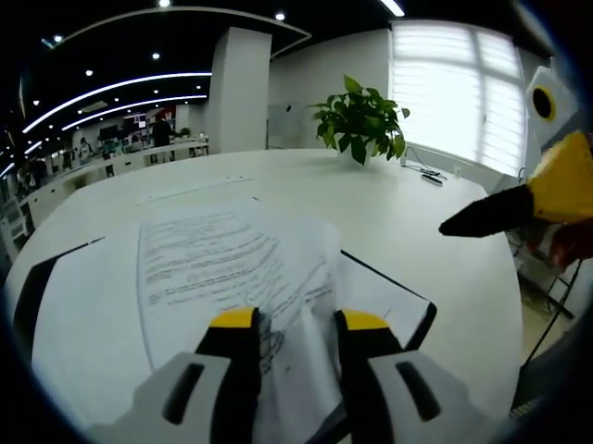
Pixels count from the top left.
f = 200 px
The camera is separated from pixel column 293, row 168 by 0.60 m.
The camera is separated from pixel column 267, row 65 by 2.21 m.
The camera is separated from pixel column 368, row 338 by 0.07 m.
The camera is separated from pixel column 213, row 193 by 0.36 m.
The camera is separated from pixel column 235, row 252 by 0.18 m.
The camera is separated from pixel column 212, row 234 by 0.20 m.
